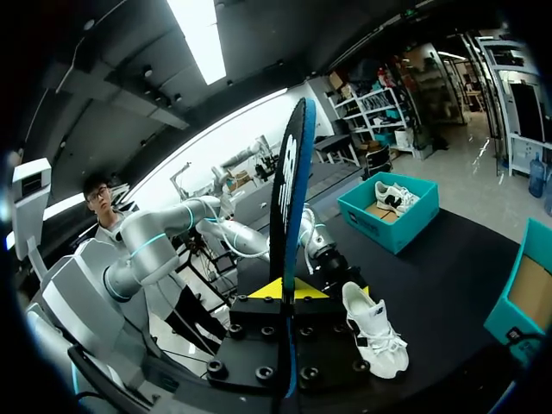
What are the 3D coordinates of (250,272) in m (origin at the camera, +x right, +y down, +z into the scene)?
(-0.212, 0.329, 0.925)

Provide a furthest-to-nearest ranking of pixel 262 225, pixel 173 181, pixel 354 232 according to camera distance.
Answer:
1. pixel 173 181
2. pixel 262 225
3. pixel 354 232

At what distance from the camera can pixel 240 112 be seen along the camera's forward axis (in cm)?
410.1

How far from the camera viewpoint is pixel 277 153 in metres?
4.148

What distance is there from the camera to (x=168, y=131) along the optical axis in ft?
12.508

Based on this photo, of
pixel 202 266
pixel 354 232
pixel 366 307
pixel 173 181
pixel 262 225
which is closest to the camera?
pixel 366 307

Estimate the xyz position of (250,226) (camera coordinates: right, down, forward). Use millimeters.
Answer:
(-340, 123, 1539)

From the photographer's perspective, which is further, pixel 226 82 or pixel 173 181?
pixel 226 82

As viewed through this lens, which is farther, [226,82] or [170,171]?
[170,171]

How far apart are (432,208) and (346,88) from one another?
4.508 metres

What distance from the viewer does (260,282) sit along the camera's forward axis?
0.818 m

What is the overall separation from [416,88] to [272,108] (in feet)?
11.678

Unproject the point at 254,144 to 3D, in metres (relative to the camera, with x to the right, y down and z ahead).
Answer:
(-0.341, -0.645, 1.620)

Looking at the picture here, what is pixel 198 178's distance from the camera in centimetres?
434.2

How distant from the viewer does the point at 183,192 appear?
1.776 m

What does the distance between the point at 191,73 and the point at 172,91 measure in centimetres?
55.7

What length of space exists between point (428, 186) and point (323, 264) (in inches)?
20.74

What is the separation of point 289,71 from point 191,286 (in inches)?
226.59

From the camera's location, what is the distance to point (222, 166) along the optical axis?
4.854 ft

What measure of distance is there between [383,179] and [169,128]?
5266 millimetres

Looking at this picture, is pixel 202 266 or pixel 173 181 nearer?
pixel 173 181

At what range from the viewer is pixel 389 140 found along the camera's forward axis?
331.6 cm

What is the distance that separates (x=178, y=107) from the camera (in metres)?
3.238
